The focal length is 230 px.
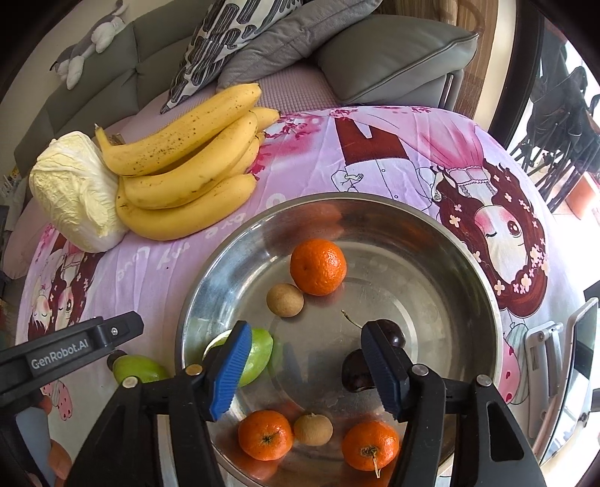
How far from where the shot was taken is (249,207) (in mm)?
231

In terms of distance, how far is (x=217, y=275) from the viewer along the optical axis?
169 mm

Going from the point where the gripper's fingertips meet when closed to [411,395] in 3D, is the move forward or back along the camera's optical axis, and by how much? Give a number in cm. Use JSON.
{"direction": "back", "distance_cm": 6.5}

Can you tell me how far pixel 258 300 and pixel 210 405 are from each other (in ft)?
0.397

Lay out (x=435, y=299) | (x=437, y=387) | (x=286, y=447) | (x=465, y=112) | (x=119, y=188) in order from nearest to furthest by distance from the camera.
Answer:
(x=437, y=387) < (x=286, y=447) < (x=435, y=299) < (x=119, y=188) < (x=465, y=112)

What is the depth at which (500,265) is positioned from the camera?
0.524ft

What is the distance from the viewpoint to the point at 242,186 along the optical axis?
22.3cm

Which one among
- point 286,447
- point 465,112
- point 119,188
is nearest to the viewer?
point 286,447

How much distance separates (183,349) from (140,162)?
0.176m

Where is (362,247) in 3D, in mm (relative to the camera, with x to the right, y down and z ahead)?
(49, -14, 189)

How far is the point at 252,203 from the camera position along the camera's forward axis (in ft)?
0.762

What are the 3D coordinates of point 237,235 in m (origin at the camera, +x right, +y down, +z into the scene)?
(-0.052, -0.022, 0.173)

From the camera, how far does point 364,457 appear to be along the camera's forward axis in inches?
3.92

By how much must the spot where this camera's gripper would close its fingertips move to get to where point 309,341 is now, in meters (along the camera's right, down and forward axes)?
(0.003, 0.021, 0.036)

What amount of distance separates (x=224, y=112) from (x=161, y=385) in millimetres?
216

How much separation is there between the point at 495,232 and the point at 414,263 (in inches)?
4.33

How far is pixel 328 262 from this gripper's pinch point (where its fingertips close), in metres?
0.047

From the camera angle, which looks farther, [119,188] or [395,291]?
[119,188]

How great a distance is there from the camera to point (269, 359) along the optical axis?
0.162 m

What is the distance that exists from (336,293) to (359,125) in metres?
0.245

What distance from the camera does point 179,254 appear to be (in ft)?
0.703

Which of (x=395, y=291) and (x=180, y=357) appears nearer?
(x=180, y=357)

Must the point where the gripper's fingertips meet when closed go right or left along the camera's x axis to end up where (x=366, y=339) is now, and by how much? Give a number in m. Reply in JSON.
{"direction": "right", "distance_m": 0.029}

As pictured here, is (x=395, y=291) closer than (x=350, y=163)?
Yes

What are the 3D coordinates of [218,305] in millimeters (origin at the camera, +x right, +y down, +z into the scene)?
(-67, 33, 171)

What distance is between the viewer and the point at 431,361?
5.67 inches

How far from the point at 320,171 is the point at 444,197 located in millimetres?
139
